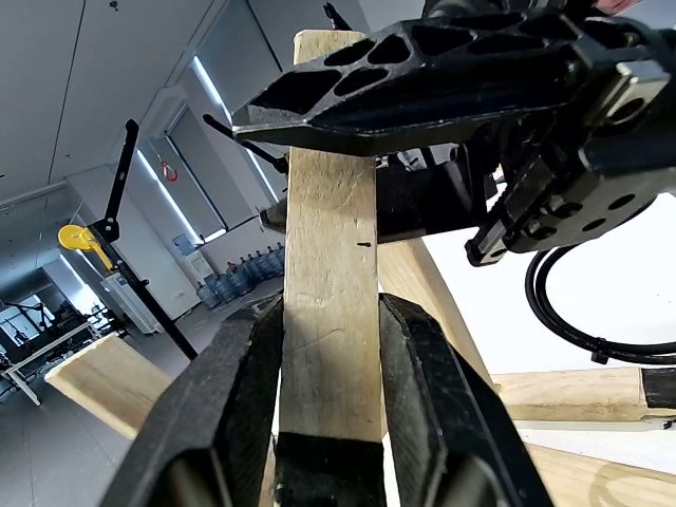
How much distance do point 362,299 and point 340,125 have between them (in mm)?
48

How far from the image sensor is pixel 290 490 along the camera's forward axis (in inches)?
3.14

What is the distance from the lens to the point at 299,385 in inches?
3.50

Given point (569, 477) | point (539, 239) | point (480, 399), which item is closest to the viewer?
point (480, 399)

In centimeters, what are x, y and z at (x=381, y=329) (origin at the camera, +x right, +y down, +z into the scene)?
(1.2, 1.5, 9.1)

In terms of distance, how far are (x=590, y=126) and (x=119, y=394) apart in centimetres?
15.1

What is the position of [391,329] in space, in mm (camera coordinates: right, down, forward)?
(14, 14, 82)

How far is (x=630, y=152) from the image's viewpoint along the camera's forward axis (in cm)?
7.9

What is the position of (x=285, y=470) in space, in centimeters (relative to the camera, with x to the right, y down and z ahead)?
(-1.3, 5.0, 8.3)

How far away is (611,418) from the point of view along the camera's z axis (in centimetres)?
23.3

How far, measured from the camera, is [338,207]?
0.101m

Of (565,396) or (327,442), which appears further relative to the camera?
(565,396)

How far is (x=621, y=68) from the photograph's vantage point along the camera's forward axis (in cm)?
7.1

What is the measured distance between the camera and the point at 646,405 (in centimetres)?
22.3

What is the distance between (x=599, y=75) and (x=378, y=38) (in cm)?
5.5

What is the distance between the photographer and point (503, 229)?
123 mm

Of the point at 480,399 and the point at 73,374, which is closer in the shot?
the point at 480,399

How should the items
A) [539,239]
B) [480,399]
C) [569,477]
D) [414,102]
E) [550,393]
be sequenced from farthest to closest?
[550,393]
[569,477]
[539,239]
[414,102]
[480,399]

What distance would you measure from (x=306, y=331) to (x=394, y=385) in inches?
1.16

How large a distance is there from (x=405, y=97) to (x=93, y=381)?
11.9 centimetres

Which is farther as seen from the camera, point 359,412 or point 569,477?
point 569,477

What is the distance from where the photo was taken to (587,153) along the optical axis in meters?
0.080
